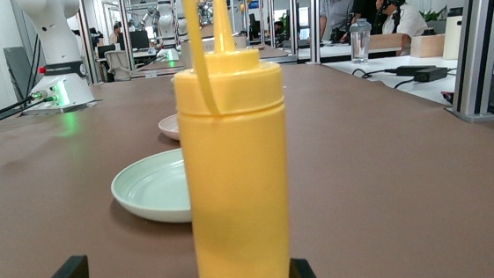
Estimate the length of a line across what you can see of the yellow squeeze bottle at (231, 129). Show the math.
Real size ≈ 5.7 cm
Edges: (180, 135), (284, 124)
Size in pixels = √((284 - 180)² + (135 - 124)²) = 105 px
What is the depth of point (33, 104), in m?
1.01
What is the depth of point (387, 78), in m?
1.09
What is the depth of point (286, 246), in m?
0.21
